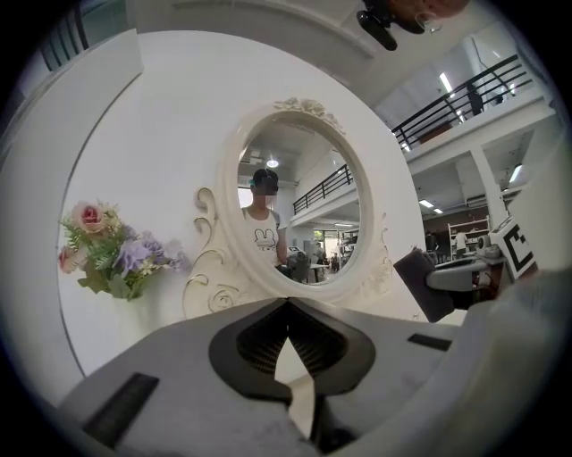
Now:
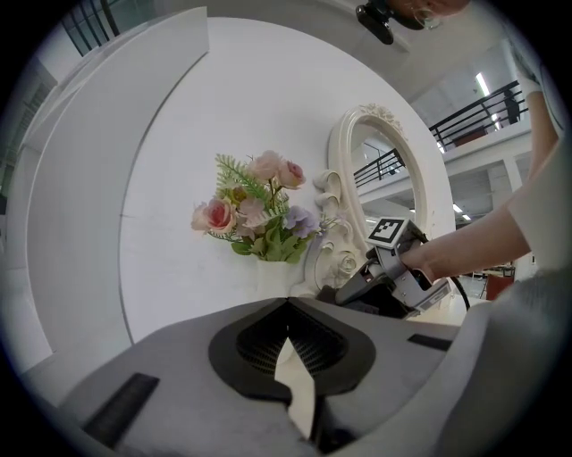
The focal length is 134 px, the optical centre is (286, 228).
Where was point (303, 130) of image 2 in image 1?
[195, 143]
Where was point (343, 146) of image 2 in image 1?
[229, 153]
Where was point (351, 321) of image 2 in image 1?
on the gripper
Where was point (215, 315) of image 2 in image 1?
on the gripper
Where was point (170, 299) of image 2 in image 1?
out of view
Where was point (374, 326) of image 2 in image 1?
on the gripper
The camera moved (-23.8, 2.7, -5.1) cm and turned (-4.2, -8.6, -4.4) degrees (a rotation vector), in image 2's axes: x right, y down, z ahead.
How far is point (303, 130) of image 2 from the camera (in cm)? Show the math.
Match in image 1: (195, 143)
Lens distortion: too large to triangulate
Depth by eye ≈ 35.8 cm
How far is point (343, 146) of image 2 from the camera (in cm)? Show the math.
Match in image 1: (229, 153)
Lens distortion: too large to triangulate
Depth by eye ≈ 33.1 cm
